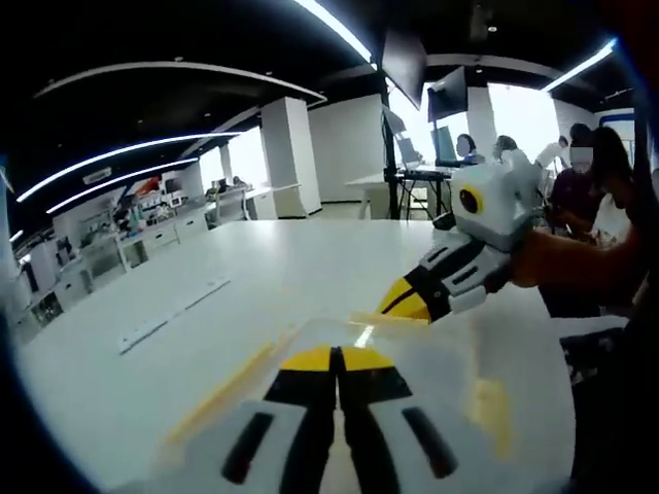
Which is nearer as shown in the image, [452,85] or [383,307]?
[383,307]

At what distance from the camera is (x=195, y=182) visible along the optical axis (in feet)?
19.50

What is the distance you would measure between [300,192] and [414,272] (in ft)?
15.19

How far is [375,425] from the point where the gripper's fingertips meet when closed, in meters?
0.08

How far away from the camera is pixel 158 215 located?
591.6 centimetres

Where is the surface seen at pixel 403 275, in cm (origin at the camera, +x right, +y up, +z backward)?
(12.3, -5.1, -36.6)

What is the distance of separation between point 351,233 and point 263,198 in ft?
9.09

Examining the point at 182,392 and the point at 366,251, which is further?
the point at 366,251

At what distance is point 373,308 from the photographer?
29.5cm

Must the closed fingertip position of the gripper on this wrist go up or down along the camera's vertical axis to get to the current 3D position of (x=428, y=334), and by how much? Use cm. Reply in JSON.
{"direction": "down", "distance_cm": 5.5}

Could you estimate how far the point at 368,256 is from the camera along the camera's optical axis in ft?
1.50

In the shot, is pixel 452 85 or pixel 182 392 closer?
pixel 182 392

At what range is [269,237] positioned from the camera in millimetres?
708

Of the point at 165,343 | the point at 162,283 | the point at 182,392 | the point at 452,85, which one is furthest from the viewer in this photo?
the point at 452,85

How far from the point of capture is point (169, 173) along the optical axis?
5809 millimetres

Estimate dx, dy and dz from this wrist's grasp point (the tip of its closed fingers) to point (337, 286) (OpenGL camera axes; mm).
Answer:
(9, -18, -239)

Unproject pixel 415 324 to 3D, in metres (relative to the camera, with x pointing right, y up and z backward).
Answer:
(0.067, -0.064, -0.159)

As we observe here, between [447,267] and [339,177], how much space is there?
584.7 centimetres

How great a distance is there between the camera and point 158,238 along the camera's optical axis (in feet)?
5.61

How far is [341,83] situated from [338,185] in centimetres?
277.9

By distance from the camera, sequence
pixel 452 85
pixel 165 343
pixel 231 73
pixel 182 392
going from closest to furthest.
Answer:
pixel 182 392 → pixel 165 343 → pixel 452 85 → pixel 231 73

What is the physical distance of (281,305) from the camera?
331 mm

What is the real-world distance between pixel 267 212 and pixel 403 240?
296.7 centimetres

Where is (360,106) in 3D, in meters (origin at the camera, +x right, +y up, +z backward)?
(0.717, 3.624, -4.747)

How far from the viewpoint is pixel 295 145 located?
4.28 m

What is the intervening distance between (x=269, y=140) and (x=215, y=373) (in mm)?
5120

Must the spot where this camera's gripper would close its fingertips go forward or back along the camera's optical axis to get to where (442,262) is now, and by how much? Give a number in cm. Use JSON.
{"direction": "forward", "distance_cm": 6.0}
